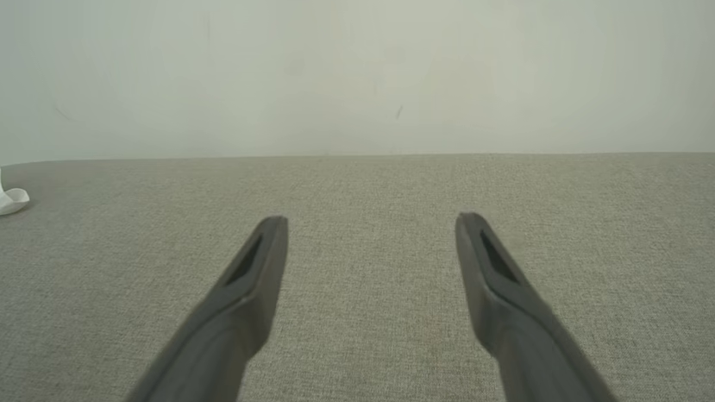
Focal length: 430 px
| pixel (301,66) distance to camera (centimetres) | 57.5 |
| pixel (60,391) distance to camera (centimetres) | 24.1 |
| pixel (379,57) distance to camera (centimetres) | 54.8 |
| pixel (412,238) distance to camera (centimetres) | 30.8 |
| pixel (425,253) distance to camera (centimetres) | 29.3 |
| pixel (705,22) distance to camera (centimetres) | 44.8 |
